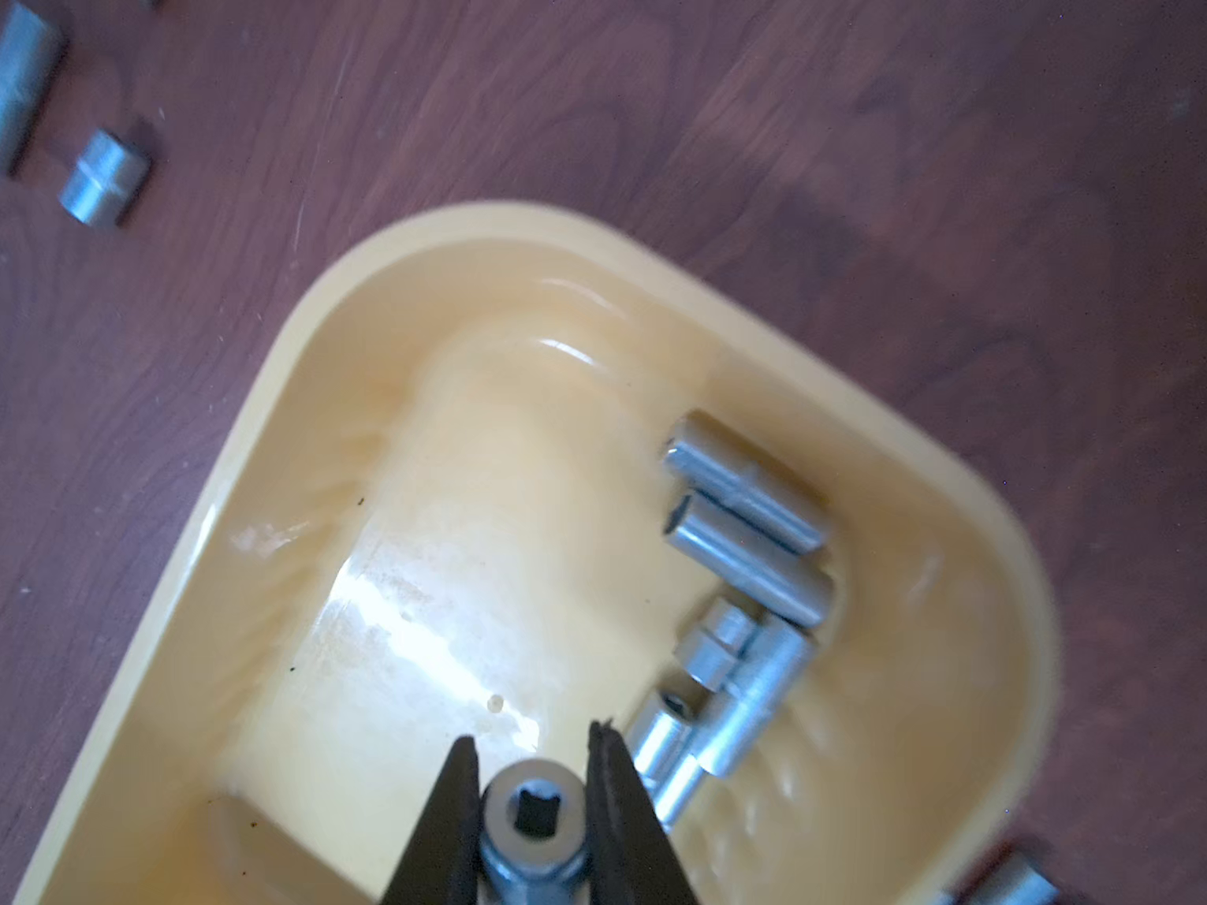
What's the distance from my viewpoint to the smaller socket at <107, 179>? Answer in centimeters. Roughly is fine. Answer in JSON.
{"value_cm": 15}

